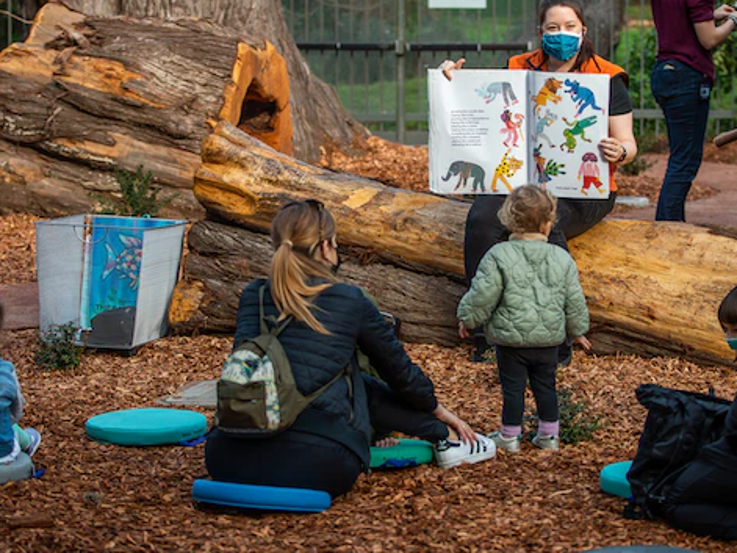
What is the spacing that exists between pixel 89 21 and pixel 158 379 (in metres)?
4.16

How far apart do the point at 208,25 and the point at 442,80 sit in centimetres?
458

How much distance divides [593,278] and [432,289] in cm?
81

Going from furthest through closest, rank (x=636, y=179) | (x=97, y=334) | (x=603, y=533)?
(x=636, y=179) → (x=97, y=334) → (x=603, y=533)

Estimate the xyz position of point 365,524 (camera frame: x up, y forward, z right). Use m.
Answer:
(-0.79, 4.32, -0.01)

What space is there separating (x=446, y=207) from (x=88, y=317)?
5.96ft

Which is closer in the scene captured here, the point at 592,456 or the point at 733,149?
the point at 592,456

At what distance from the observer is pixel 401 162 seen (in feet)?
38.5

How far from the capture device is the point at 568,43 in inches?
223

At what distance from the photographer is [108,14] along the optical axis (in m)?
10.2

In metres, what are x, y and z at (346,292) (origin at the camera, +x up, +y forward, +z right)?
(-0.05, 4.33, -0.07)

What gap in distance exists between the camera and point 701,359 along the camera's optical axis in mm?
5959

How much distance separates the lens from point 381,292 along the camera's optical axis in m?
6.53

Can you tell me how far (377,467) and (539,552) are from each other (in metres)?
0.96

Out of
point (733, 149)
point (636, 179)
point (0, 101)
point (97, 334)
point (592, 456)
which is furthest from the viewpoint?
point (733, 149)

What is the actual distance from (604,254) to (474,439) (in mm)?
1650

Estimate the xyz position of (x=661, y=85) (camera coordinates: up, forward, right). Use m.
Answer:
(1.03, 7.16, 1.58)

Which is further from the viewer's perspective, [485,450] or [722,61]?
[722,61]

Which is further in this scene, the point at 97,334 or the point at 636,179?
the point at 636,179

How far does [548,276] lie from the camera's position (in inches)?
195

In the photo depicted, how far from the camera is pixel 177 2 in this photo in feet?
34.3

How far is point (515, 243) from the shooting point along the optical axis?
5014mm

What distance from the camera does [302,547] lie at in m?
4.11
